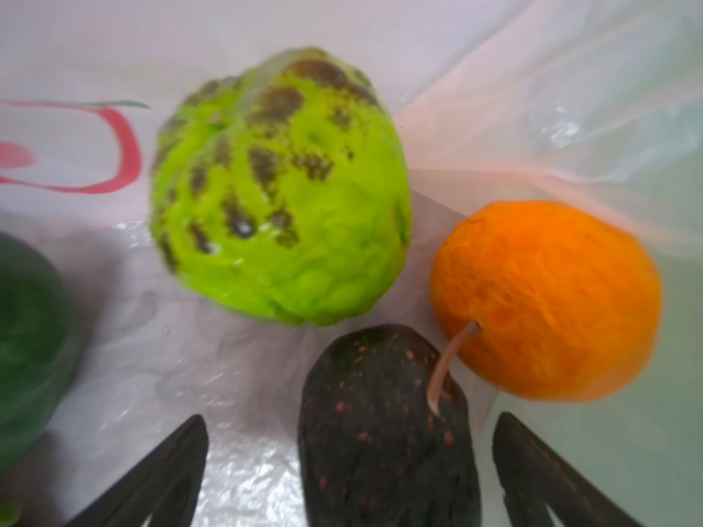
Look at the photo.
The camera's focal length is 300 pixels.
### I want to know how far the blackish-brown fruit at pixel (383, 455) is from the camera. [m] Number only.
0.071

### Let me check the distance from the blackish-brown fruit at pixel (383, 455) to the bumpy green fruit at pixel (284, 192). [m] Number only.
0.061

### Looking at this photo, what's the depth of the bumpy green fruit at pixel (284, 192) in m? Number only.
0.058

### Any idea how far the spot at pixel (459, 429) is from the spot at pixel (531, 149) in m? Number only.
0.122

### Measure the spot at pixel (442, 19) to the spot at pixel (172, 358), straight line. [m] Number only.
0.190

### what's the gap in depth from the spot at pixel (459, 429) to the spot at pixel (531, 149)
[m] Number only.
0.062

